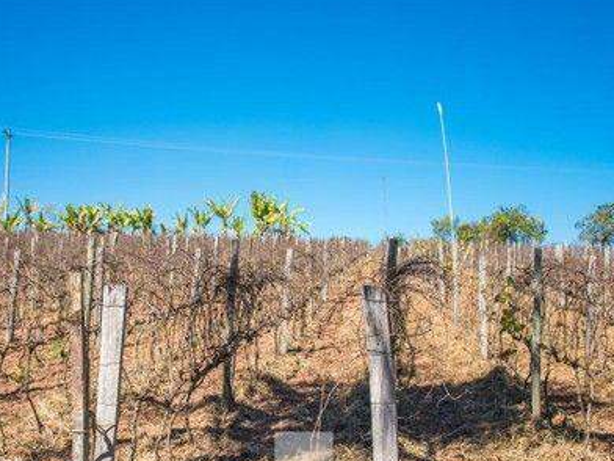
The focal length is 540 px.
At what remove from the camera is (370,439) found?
6.72 meters

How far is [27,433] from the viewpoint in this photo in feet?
22.9

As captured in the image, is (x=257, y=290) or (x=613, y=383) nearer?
(x=257, y=290)

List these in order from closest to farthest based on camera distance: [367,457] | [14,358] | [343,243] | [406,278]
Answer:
[406,278]
[367,457]
[14,358]
[343,243]

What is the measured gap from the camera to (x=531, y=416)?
7.83 m

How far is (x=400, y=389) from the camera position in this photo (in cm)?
925

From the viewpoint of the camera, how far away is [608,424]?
301 inches

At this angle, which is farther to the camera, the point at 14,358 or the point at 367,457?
the point at 14,358

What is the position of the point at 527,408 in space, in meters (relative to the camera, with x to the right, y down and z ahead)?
(3.37, 2.74, 8.23)

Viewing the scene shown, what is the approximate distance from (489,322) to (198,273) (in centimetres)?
638

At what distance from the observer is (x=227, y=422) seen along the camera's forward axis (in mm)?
7472

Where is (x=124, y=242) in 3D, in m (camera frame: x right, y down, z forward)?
(-7.91, 0.54, 23.03)

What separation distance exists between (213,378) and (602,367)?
257 inches

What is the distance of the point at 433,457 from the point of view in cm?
652

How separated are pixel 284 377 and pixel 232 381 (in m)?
1.52

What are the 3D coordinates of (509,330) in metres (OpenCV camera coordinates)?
(3.34, 1.66, 8.92)

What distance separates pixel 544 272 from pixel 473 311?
5872mm

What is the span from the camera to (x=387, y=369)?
4049 mm

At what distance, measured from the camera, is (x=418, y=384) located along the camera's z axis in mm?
9627

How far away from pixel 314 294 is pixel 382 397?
9.40m

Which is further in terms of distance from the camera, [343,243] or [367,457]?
[343,243]

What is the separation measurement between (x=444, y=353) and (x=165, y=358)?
5894 mm

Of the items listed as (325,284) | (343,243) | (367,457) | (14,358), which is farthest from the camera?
(343,243)
